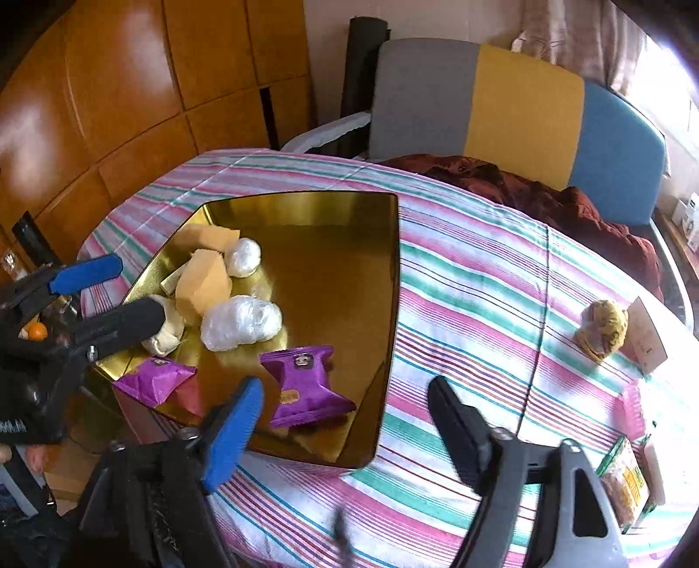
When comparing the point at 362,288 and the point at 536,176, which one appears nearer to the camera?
the point at 362,288

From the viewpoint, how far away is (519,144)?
612 mm

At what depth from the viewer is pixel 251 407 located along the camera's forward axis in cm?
10.0

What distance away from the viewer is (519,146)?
61.6 centimetres

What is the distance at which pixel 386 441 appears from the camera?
177mm

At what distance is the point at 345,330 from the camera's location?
24.2 centimetres

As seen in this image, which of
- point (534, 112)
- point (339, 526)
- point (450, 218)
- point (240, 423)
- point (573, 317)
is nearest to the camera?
point (240, 423)

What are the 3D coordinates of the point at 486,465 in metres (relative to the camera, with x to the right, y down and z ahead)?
(0.043, 0.048, 0.061)

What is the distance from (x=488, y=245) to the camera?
0.999 ft

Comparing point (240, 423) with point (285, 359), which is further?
point (285, 359)

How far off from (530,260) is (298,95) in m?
1.352

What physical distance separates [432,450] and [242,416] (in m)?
0.144

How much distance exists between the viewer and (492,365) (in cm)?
20.7

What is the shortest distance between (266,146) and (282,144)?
0.312 ft

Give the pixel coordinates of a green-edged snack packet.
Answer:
[625,485]

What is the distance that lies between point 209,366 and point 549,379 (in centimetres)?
32.2

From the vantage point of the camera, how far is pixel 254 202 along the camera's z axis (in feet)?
1.076

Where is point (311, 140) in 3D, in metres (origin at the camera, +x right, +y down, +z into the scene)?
(-0.097, -0.483, 0.686)
